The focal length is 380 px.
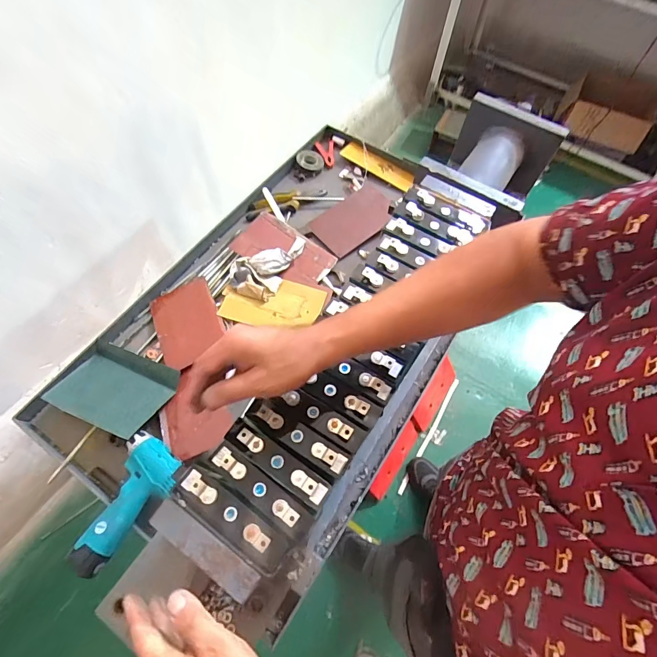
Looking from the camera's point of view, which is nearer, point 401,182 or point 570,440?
point 570,440

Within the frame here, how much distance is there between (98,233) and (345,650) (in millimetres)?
1430

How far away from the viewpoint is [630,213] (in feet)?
0.884

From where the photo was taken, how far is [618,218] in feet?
0.917

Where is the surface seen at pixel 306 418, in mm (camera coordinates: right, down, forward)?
(-26, 107, 454)

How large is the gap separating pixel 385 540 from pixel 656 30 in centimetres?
247.0

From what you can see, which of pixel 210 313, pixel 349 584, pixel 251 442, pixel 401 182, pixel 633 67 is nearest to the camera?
pixel 251 442

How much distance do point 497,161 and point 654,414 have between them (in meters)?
0.785

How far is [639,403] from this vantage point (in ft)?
0.605

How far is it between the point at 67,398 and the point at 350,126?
78.49 inches

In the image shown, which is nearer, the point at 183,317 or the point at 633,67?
the point at 183,317

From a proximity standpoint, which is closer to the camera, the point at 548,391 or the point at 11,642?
the point at 548,391

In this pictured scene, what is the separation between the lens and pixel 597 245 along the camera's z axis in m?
0.290

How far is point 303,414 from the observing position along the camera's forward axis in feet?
1.496

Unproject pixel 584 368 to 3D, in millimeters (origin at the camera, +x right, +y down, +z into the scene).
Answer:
(160, 25, 238)

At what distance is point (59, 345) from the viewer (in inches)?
49.07

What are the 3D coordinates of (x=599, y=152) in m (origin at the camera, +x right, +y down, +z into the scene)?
(1.539, -1.001, 2.170)

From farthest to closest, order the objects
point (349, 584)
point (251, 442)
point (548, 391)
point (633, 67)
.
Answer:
point (633, 67), point (349, 584), point (251, 442), point (548, 391)

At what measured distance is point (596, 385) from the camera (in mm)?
215

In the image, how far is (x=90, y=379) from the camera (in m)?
0.731

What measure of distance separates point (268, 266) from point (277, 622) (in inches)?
25.40

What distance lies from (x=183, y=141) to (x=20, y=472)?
3.876ft

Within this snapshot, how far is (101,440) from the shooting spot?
2.338ft
